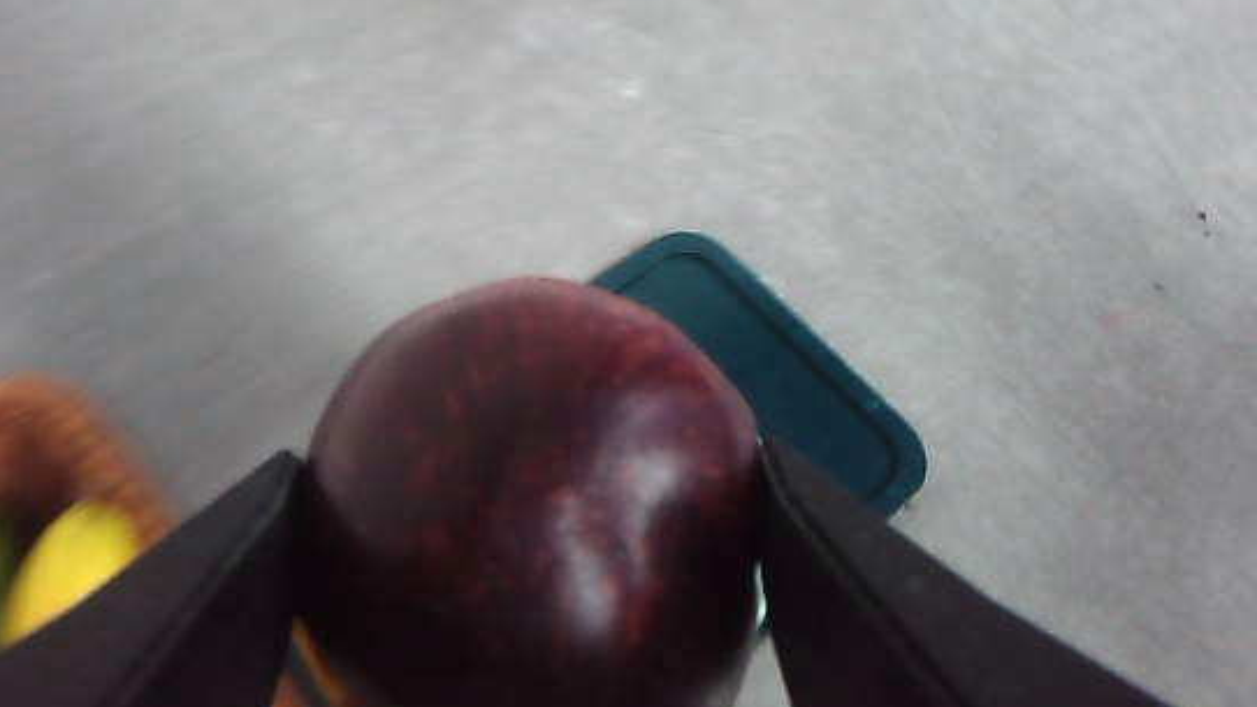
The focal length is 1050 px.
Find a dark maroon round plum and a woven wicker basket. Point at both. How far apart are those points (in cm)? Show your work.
Dark maroon round plum: pixel (532, 511), depth ≈ 9.9 cm
Woven wicker basket: pixel (22, 443), depth ≈ 38.4 cm
Offset in the image plane ≈ 19.2 cm
Depth offset = 38.4 - 9.9 = 28.5 cm
Straight-line distance = √(offset in the image plane² + depth offset²) = √(19.2² + 28.5²) = 34.4 cm
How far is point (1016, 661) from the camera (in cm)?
7.7
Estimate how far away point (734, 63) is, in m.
0.606
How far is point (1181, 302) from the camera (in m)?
0.538
